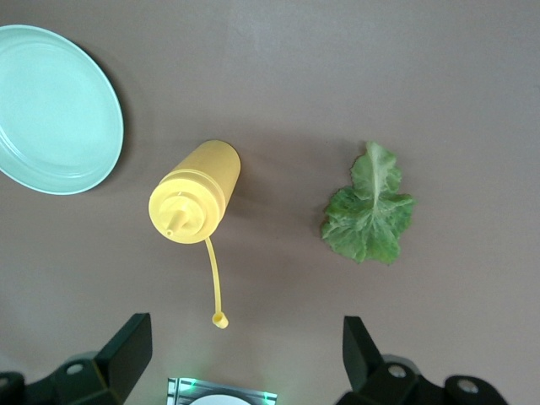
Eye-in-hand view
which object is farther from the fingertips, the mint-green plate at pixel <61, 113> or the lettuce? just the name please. The mint-green plate
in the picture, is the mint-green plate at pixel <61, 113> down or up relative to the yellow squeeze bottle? Up
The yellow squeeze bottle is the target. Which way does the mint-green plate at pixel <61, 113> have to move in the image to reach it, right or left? Right
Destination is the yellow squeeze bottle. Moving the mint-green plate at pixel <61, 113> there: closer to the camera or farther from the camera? Closer
